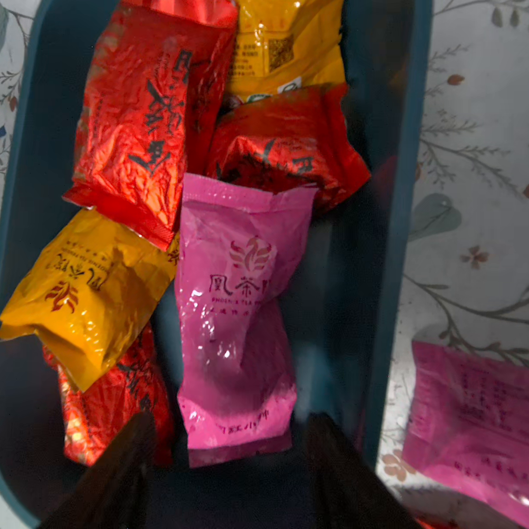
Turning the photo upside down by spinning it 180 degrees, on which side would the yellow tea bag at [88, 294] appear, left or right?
Right
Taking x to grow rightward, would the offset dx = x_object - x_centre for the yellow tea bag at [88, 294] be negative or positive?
Negative
